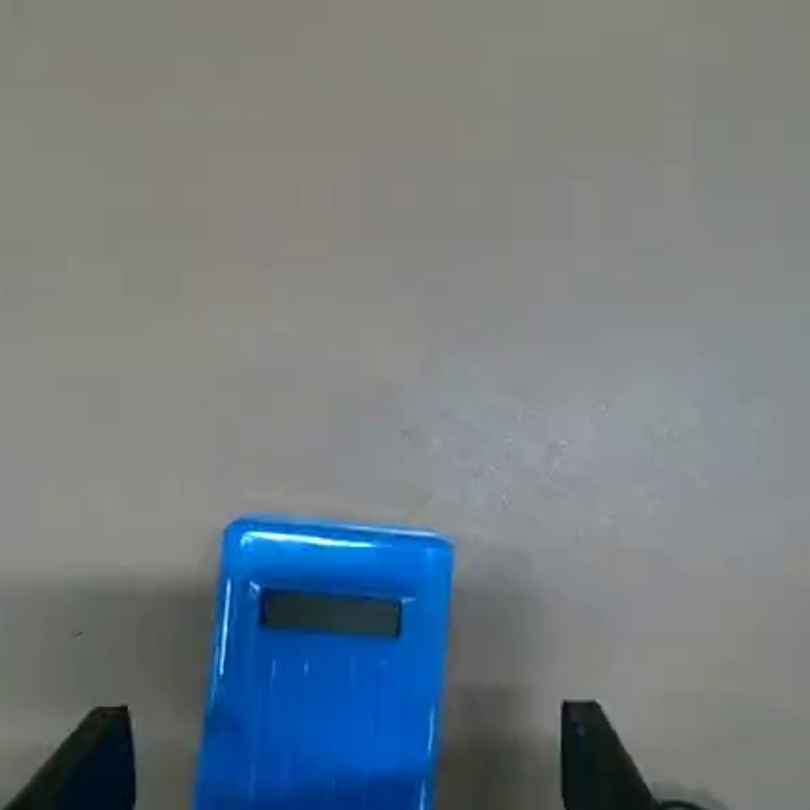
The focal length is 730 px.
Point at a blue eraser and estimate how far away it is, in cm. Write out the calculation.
Location: (322, 722)
Edge pixels: (208, 707), (438, 728)
Size in the image = sqrt((438 - 208)^2 + (728 - 707)^2) = 231 px
True size ≈ 4.8 cm
Distance = focal length * true size / size in the image = 730 * 4.8 / 231 = 15.2 cm
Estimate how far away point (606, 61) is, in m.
0.205
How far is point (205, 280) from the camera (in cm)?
20.1
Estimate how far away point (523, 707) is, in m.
0.184
